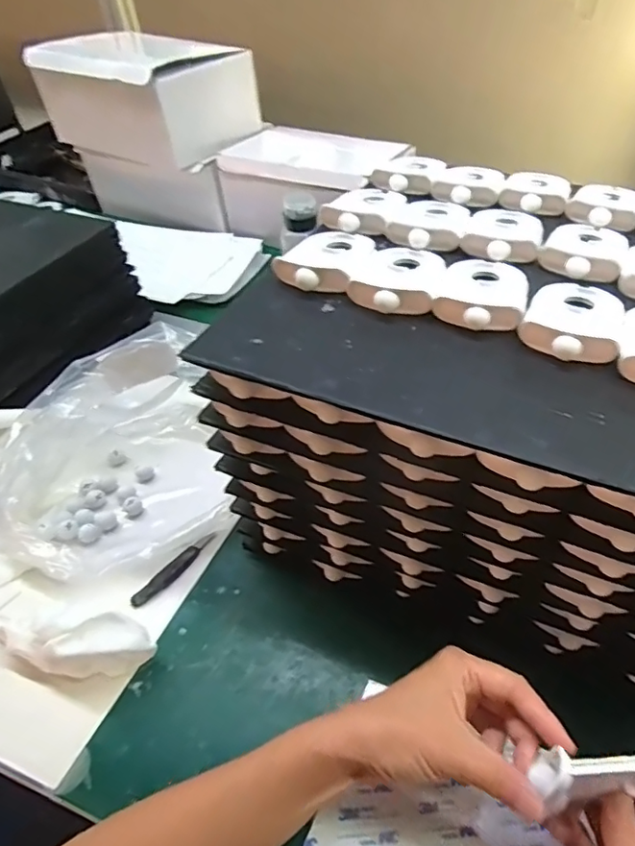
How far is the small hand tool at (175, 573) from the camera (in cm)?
46.6
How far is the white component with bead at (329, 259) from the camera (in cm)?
39.1
